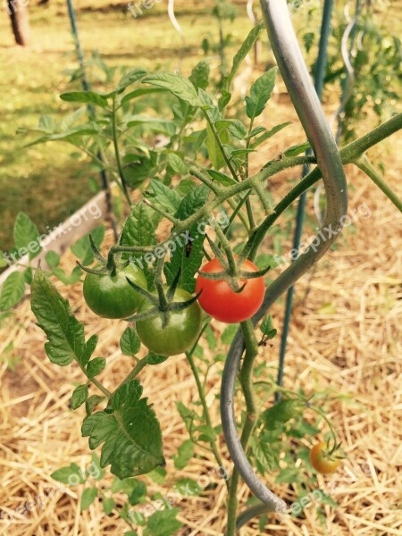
[request] How long is the tomato cluster at (183,320) at its longest point, in centimeters? Leave out the unit.
[reply] 9.0
[request] How far does the camera sit from the tomato leaf at (188,240), in centimeters? Leave out the unit.
[reply] 42.4
[request] How broad is the green tomato at (173,330), in centimeters? Leave out the unit.
[reply] 3.4
[request] The red tomato at (227,297) width, in centimeters? Leave out the unit.
[reply] 3.4
